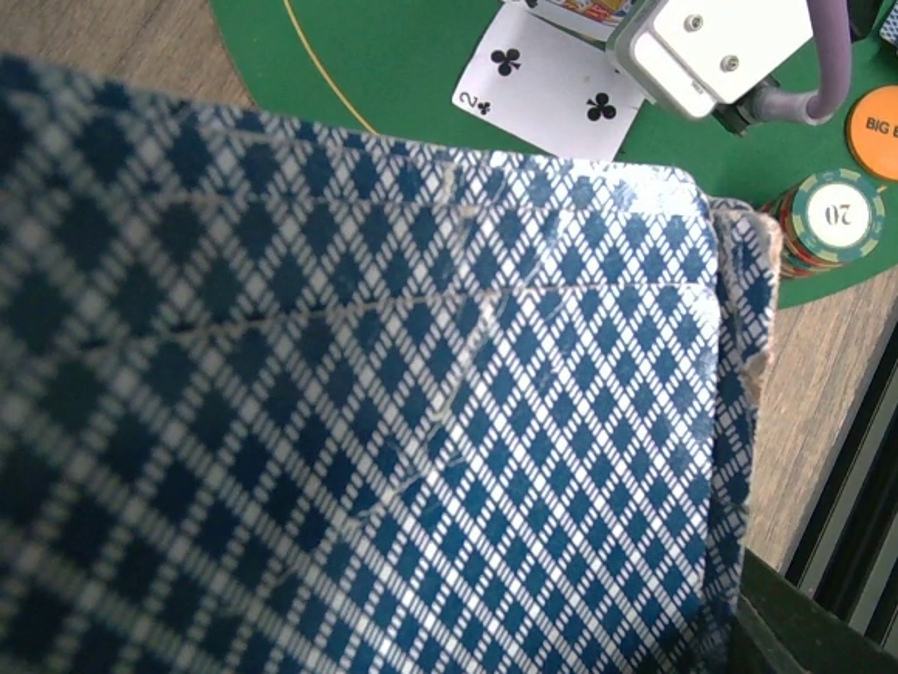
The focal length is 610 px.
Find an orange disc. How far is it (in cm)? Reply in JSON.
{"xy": [895, 127], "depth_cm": 29.8}
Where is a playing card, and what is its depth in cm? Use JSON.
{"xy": [534, 81], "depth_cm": 30.1}
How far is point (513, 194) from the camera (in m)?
0.05
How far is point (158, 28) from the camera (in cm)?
30.7
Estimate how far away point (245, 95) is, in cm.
30.4
